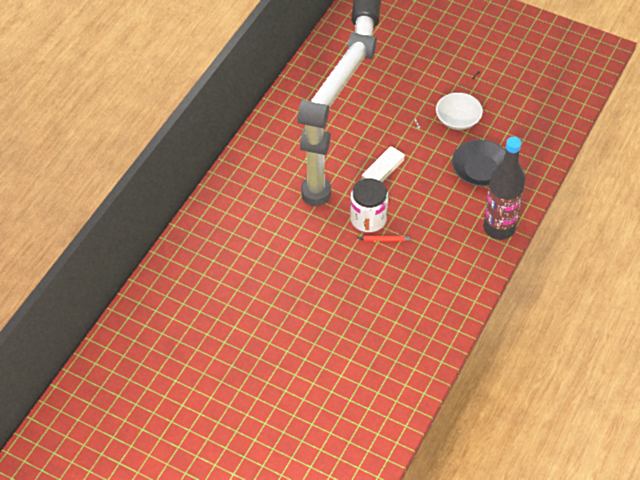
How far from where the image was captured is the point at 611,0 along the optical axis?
470.5 centimetres

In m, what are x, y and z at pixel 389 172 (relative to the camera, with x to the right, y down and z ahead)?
(0.165, -0.160, 3.213)

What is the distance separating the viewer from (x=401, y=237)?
309.8cm

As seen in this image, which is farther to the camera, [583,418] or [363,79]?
[583,418]

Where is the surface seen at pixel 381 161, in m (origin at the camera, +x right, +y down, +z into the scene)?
(0.146, -0.186, 3.217)

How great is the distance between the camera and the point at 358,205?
305.4cm

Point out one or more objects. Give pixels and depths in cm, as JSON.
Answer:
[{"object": "jar", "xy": [369, 205], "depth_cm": 303.8}, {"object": "bowl", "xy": [459, 111], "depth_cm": 333.0}]

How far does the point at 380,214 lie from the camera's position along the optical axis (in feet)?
10.083

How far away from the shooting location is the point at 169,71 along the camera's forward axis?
14.830 feet

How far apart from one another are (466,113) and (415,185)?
258mm

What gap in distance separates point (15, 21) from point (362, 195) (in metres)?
2.079

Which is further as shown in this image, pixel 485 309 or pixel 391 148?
pixel 391 148

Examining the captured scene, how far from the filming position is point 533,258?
406.6 centimetres

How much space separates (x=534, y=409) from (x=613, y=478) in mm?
285

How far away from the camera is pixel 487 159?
3241mm

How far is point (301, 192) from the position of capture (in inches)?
124.58

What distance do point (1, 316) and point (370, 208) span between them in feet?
4.634

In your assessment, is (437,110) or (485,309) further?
(437,110)
